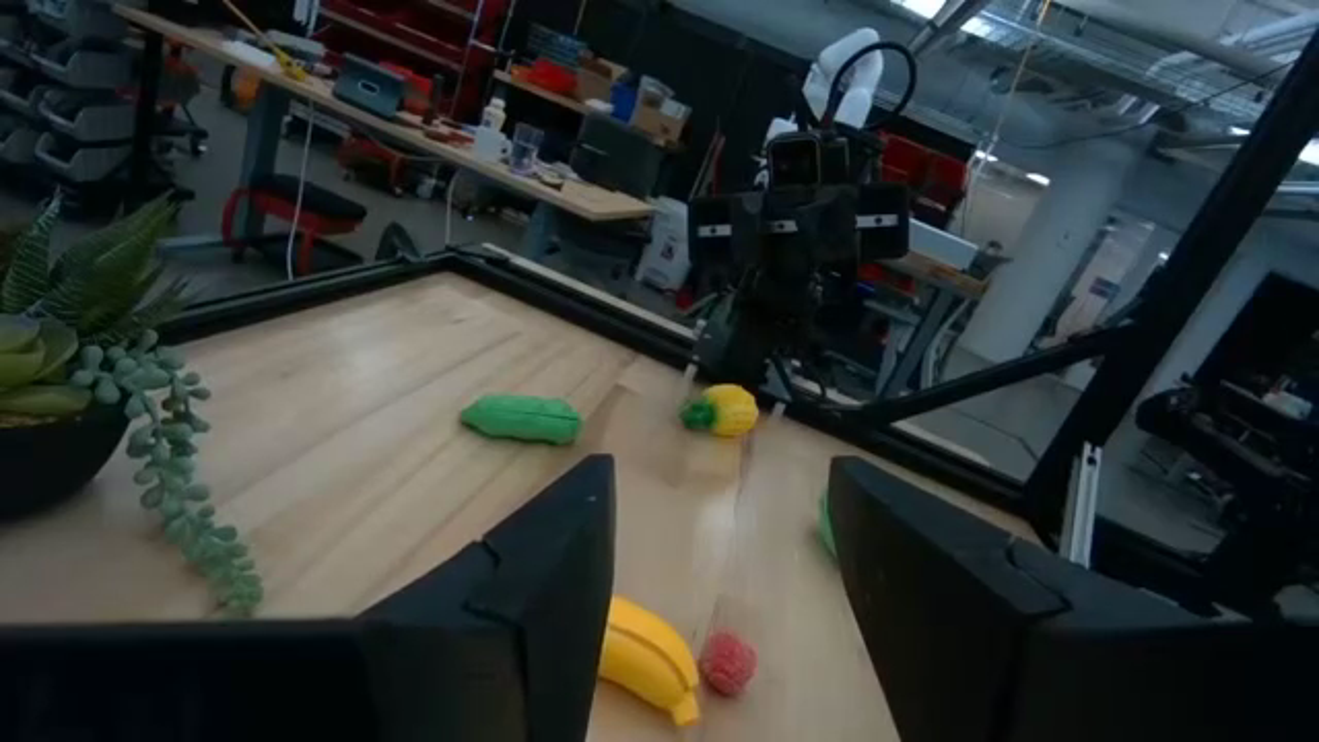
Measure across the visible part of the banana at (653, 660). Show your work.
Physical size: about 3.4 cm
Endpoints: (633, 694), (673, 629)
Size in the image = sqrt((673 - 633)^2 + (694 - 629)^2) = 76 px
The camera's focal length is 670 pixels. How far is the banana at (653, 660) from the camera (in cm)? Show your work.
Distance = focal length * physical size / size in the image = 670 * 3.4 / 76 = 30.0 cm
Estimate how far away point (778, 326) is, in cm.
74.0
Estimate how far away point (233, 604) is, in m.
0.28
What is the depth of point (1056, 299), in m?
4.77
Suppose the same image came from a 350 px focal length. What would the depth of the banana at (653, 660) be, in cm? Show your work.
Distance = focal length * physical size / size in the image = 350 * 3.4 / 76 = 15.7 cm
